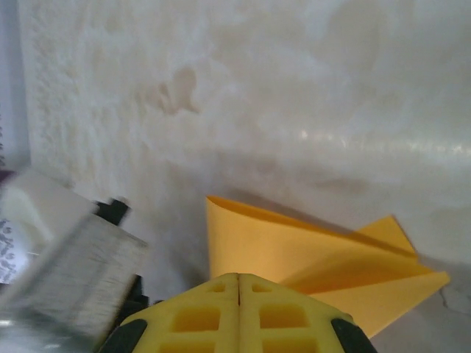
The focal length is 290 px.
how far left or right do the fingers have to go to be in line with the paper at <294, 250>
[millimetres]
Estimate: 23 mm right.
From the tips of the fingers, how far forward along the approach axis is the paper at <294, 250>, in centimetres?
Roughly 2.1 cm ahead of the tips.
